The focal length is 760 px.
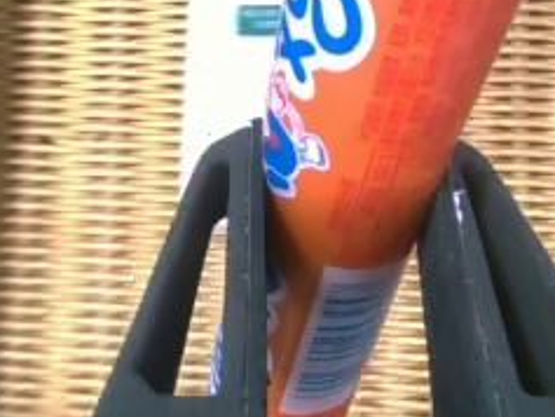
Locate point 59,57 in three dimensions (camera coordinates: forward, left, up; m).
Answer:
(0.281, 0.081, 0.056)

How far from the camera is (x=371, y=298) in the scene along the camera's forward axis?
123 mm

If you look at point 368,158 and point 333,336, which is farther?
point 333,336

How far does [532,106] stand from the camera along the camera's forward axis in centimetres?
26.7

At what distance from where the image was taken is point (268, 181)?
0.376ft

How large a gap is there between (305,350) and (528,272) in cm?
4.5

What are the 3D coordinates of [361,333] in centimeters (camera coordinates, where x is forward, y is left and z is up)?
(12.9, -1.4, -2.1)

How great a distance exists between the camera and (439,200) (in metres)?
0.110

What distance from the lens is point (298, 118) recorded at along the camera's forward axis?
0.103 metres

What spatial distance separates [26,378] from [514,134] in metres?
0.191

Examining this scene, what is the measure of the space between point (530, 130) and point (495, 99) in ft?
0.053

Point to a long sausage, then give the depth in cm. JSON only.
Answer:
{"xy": [392, 40], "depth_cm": 9.0}

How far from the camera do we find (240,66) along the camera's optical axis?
22.9 cm

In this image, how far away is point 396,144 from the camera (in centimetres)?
10.0

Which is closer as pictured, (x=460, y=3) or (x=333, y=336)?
(x=460, y=3)

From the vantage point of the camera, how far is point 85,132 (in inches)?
10.91

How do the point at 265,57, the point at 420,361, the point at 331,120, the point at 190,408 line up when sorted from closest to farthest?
the point at 190,408 → the point at 331,120 → the point at 265,57 → the point at 420,361

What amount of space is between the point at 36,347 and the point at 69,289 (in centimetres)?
2.3
